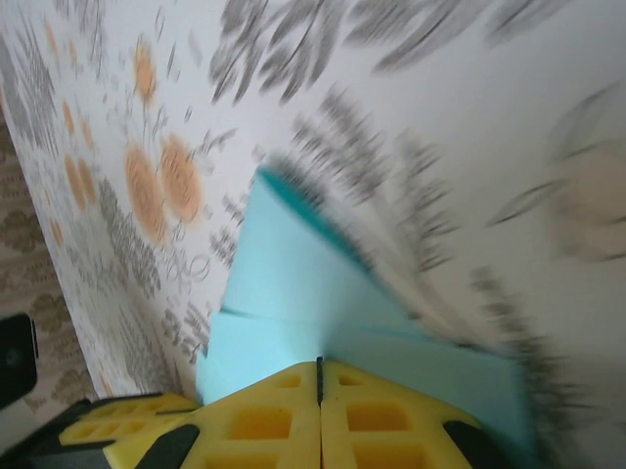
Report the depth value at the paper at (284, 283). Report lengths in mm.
It's roughly 96 mm from the lens.
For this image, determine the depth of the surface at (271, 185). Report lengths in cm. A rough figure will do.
The depth is 9 cm.
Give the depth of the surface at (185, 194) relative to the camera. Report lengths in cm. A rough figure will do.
The surface at (185, 194) sits about 13 cm away.
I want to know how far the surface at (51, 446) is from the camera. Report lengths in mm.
It's 165 mm away.
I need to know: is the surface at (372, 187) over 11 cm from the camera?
No
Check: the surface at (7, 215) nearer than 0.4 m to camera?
No
